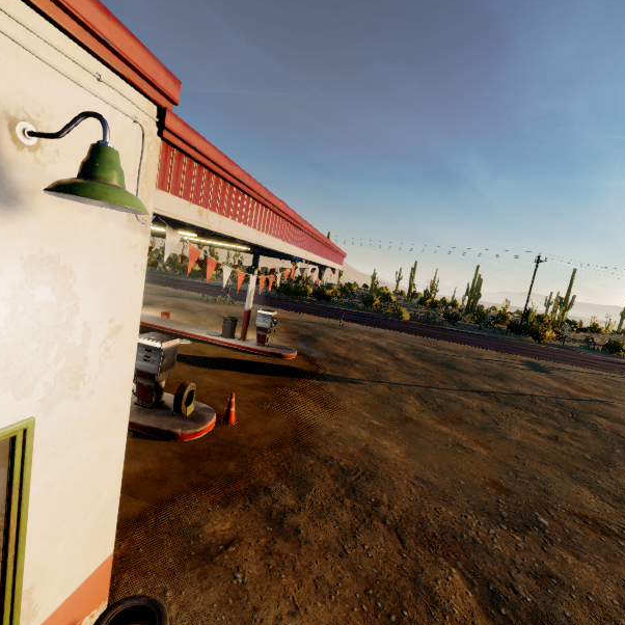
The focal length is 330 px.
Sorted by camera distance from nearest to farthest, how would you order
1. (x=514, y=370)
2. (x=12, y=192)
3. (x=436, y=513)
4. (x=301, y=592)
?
(x=12, y=192) → (x=301, y=592) → (x=436, y=513) → (x=514, y=370)

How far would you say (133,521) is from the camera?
4468 mm

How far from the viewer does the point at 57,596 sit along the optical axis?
102 inches

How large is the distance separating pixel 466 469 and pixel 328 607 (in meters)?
4.87

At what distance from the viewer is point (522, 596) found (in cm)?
446

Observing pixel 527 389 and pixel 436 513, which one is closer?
pixel 436 513

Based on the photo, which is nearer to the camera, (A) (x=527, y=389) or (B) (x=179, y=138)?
(B) (x=179, y=138)

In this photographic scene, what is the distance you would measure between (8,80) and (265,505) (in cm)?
560

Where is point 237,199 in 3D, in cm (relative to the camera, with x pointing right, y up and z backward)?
(-97, 144, -423)

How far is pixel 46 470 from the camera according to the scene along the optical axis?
2.26 m

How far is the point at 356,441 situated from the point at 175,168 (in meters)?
6.89

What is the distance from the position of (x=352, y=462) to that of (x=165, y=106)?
22.0ft

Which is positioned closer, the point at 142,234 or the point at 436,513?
the point at 142,234

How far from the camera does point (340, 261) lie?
1489 cm

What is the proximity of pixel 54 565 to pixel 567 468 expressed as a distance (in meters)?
10.2

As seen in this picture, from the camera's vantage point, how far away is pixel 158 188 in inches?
110

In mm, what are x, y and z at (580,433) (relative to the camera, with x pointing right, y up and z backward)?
(8376, -3780, -10564)

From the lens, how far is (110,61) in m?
2.06

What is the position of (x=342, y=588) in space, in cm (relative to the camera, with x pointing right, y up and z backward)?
(36, -338, -409)

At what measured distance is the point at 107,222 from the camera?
92.1 inches

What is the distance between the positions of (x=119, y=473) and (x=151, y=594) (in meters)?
1.72

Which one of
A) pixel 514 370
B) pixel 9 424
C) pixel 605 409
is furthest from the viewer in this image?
pixel 514 370

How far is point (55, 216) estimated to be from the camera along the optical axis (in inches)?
77.5
